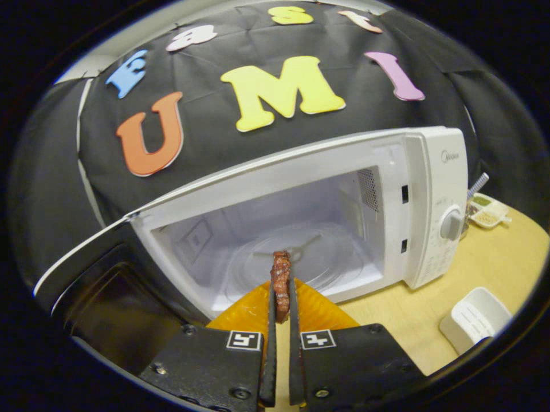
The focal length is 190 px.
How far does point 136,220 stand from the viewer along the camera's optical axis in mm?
185

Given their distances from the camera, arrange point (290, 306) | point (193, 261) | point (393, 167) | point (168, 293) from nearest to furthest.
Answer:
point (290, 306) → point (393, 167) → point (168, 293) → point (193, 261)

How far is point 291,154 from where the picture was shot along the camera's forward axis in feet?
0.526

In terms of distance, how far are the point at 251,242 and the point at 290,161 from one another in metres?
0.322

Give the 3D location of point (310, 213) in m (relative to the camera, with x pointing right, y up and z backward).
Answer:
(0.092, -0.021, -0.464)

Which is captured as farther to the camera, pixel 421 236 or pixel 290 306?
pixel 421 236

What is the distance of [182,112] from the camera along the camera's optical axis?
1.527 ft

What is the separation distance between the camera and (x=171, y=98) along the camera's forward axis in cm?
44.7

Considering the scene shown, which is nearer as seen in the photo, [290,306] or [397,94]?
[290,306]

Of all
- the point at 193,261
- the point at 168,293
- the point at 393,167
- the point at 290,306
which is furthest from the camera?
the point at 193,261

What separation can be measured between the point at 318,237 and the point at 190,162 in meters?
0.456

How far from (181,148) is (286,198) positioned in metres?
0.382

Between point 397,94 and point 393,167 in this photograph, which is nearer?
point 393,167

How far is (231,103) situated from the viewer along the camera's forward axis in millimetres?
475

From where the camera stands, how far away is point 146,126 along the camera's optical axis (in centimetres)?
45.9

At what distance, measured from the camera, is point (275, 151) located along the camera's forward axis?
0.515 metres

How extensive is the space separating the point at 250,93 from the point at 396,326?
0.701 m

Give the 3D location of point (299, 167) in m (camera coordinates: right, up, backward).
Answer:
(0.022, 0.040, -0.164)

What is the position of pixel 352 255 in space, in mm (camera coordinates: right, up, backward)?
(136, -98, -289)

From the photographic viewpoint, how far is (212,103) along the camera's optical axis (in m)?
0.472

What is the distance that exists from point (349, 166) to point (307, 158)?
0.042 m

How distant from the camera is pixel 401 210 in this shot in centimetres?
17.4

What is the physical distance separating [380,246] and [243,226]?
1.138 feet
